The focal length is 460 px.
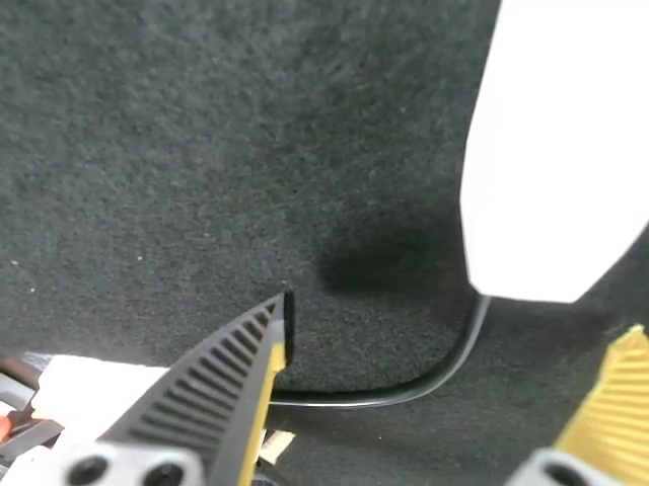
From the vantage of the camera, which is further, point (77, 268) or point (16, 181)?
point (77, 268)

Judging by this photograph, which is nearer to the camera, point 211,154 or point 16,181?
point 211,154

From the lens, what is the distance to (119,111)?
0.103 metres

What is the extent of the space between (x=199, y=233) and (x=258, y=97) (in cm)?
4.6

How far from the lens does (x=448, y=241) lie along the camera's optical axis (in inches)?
4.30

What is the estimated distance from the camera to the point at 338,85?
0.288 feet

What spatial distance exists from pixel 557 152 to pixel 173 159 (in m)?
0.081

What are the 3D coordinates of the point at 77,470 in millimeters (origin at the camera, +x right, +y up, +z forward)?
(-35, -35, 69)

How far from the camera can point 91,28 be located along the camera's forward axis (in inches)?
3.57

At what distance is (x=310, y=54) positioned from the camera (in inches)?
3.34

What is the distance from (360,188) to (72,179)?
7.6 centimetres

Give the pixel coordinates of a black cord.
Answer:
(406, 390)

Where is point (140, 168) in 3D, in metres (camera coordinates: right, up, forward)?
(-0.042, 0.017, 0.113)

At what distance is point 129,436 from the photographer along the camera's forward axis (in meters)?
0.078

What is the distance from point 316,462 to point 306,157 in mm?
181

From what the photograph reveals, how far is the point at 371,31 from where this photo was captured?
0.080 m

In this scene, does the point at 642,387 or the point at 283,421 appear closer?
the point at 642,387

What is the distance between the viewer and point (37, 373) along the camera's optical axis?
211 millimetres
